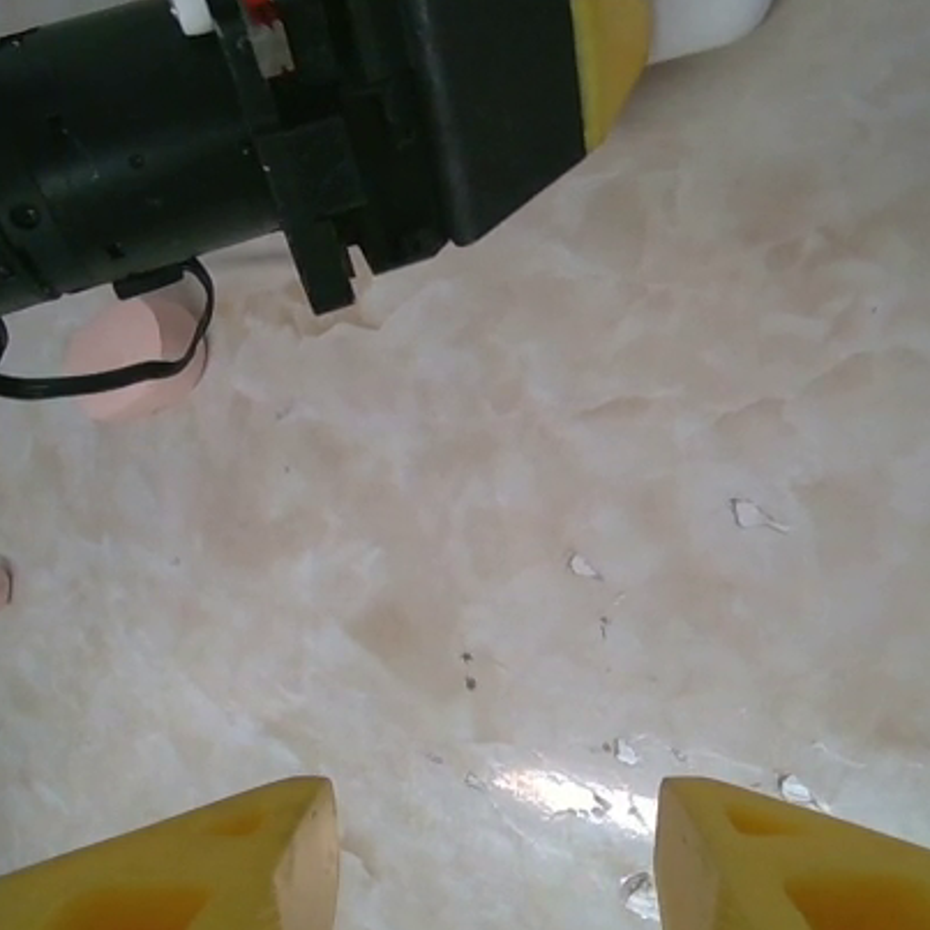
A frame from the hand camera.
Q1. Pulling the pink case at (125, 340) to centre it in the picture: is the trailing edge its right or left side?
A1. left

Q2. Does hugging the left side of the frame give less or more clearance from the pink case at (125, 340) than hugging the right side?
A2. less

